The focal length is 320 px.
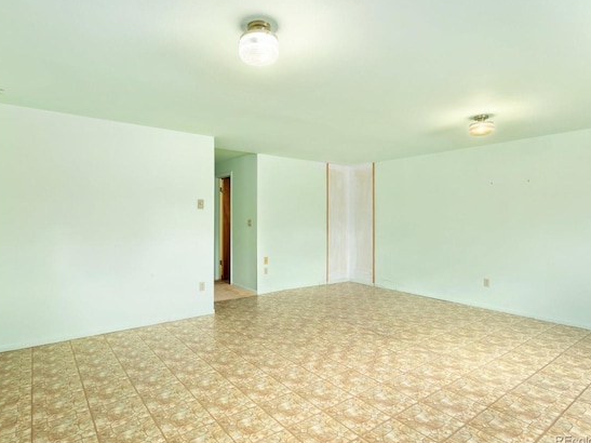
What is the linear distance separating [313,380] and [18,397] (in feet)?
7.11

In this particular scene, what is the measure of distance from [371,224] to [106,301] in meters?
4.67

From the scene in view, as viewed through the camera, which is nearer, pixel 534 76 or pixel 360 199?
pixel 534 76

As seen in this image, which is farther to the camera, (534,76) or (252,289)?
(252,289)

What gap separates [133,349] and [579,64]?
169 inches

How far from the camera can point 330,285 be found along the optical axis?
20.2 ft

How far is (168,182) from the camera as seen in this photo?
12.8 ft

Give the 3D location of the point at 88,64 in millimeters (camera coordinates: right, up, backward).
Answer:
(-1443, 1092, -2124)

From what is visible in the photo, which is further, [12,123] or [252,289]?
[252,289]

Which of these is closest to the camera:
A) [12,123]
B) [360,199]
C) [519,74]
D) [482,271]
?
[519,74]

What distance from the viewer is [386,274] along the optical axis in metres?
6.04

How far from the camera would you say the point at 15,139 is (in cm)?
296

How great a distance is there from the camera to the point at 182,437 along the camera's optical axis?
1.85 m

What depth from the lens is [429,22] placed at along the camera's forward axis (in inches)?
68.5

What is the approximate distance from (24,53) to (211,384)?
2.66 m

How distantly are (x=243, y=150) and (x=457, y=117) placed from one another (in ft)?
10.0

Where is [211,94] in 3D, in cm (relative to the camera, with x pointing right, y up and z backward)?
(-73, 110, -271)

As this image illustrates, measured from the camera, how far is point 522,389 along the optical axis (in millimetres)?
2524

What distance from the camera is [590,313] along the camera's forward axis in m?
3.95

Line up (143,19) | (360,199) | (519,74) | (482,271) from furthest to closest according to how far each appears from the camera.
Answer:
1. (360,199)
2. (482,271)
3. (519,74)
4. (143,19)

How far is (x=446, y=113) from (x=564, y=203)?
217cm

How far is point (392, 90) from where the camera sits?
104 inches

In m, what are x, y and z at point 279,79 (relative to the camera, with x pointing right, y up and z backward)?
(-0.13, 1.08, -2.41)
